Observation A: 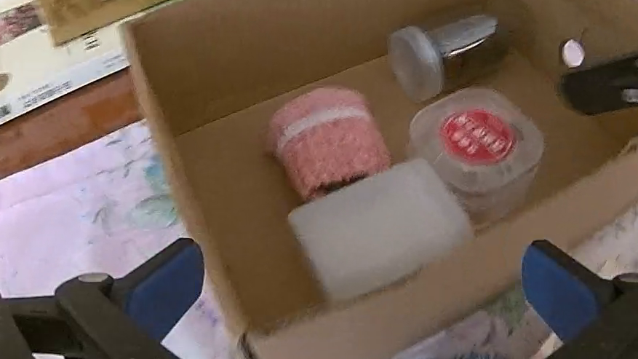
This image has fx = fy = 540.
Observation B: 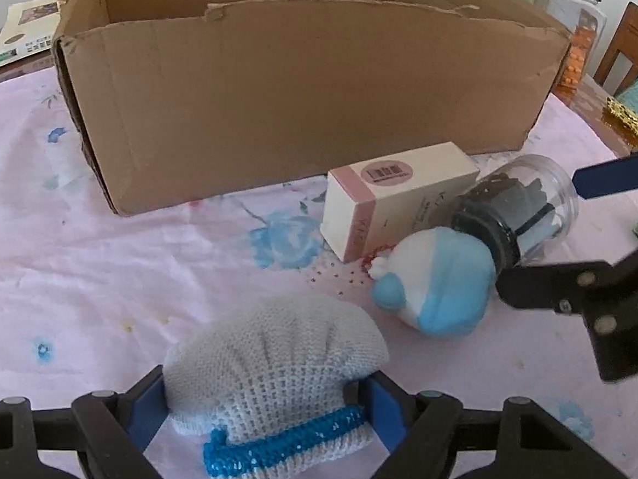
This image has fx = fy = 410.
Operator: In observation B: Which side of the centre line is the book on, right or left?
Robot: left
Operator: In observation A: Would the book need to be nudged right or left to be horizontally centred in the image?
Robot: right
